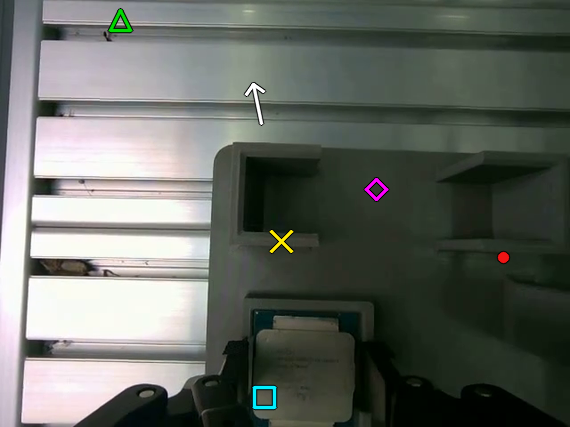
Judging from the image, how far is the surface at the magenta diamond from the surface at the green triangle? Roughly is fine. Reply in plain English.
The vector from the surface at the magenta diamond to the surface at the green triangle has a length of 16cm.

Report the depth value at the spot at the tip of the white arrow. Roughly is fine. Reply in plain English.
From where the picture was taken, the spot at the tip of the white arrow is about 18cm away.

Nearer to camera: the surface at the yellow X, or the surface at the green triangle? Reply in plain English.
Checking the surface at the yellow X against the surface at the green triangle, the one with less depth is the surface at the yellow X.

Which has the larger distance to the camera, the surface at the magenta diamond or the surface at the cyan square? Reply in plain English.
Out of the surface at the magenta diamond and the surface at the cyan square, the one further from the camera is the surface at the magenta diamond.

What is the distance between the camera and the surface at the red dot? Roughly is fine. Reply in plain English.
Seen from the camera, the surface at the red dot lies at a depth of 17cm.

